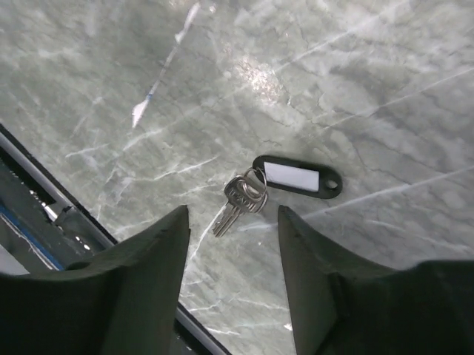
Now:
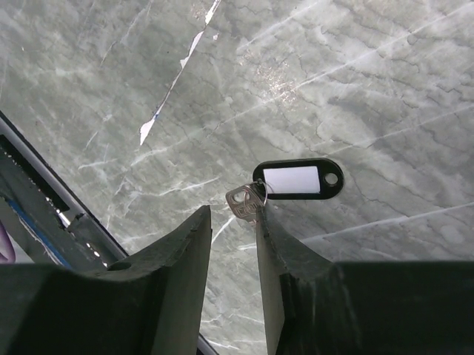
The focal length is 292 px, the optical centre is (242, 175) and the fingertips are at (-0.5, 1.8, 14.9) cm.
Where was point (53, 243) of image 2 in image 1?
[39, 239]
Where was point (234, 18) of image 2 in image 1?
out of view
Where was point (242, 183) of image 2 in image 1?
[241, 161]
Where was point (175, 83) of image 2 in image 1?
[169, 59]
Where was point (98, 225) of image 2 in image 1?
[87, 218]
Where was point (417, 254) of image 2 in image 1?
[419, 223]
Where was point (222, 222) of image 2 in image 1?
[221, 203]
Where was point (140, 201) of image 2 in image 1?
[133, 187]
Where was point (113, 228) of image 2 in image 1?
[104, 218]
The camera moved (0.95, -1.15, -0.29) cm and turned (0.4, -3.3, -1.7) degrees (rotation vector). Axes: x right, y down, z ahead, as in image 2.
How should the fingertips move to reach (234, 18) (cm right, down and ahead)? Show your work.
Same point in image 1: out of view, so can't triangulate
Depth by eye: about 13.8 cm
Right of the camera = (x - centre x) * depth / focal length = (234 - 242) * 13.8 / 292 = -0.4 cm
Down from the camera = (y - centre y) * depth / focal length = (18 - 175) * 13.8 / 292 = -7.4 cm
From the fingertips = (right, down, depth) - fingertips = (-0.4, -7.4, 13.8) - (-0.5, 1.8, 14.9) = (0.1, -9.2, -1.1) cm
Between the fingers? no
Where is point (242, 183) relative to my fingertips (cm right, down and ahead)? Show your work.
Same point in image 1: (241, 161)
Lens distortion: small
Corrected for the turn = (241, 161) rotated by (-0.4, 3.3, 1.7) degrees = (258, 163)
Disparity in y = 163 - 183 = -20 px
Pixels from centre = 163 - 175 = -12 px
Depth = (focal length * move down - pixels from centre * move ahead) / disparity = (292 * (-1.15) - (-12) * (-0.29)) / (-20) = (-335.8 - 3.48) / (-20) = -339.28 / (-20) = 17.0 cm
Right of the camera = (x - centre x) * depth / focal length = (242 - 242) * 17.0 / 292 = 0.0 cm
Down from the camera = (y - centre y) * depth / focal length = (183 - 175) * 17.0 / 292 = 0.5 cm
From the fingertips = (right, down, depth) - fingertips = (0.0, 0.5, 17.0) - (-0.5, 1.8, 14.9) = (0.5, -1.3, 2.1) cm
Between the fingers? no
